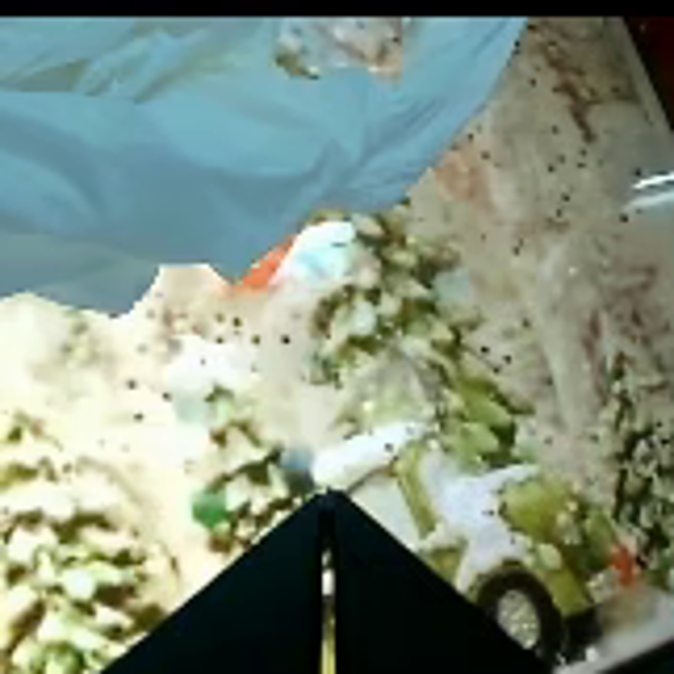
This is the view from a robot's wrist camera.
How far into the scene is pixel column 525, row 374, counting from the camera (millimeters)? Its depth is about 684 millimeters.
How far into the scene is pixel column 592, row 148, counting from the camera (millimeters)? Its depth is about 770 millimeters.
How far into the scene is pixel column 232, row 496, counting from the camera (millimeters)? Its depth is about 584 millimeters.
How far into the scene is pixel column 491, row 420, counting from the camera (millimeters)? Its depth is about 663 millimeters.
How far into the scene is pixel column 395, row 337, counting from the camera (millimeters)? Its depth is about 656 millimeters.
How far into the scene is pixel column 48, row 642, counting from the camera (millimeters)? Its depth is about 523 millimeters.
